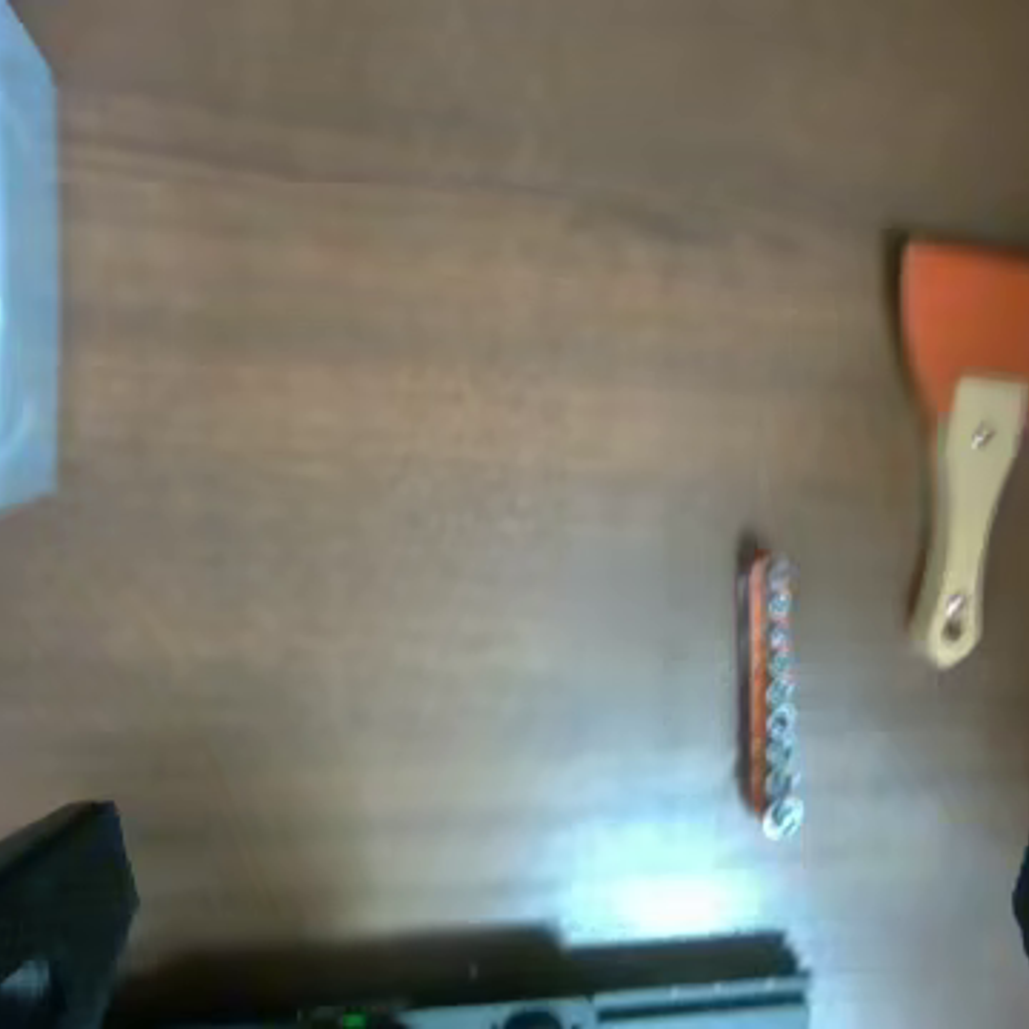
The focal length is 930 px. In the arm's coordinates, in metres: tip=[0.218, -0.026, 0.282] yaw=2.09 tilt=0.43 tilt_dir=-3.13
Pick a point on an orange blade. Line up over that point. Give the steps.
Orange blade: pixel (1001, 310)
Spot straight below the gripper: (413, 554)
Gap right in the image ≈ 0.259 m
Gap up in the image ≈ 0.107 m
Image right, in the arm's axes = (cos(yaw), sin(yaw)) = (cos(2.09), sin(2.09)) = (-0.496, 0.868)
Image up, in the arm's axes = (-sin(yaw), cos(yaw)) = (-0.868, -0.496)
Move = gap right * image right + gap up * image up = 0.259 * (-0.496, 0.868) + 0.107 * (-0.868, -0.496) = (-0.221, 0.172) m
New position = tip + move = (0.218, -0.026) + (-0.221, 0.172) = (-0.003, 0.146) m
Length of the move = sqrt((-0.221)^2 + 0.172^2) = 0.280 m
Lined up before the move (within 0.02 m)? 0.280 >= 0.02, so no
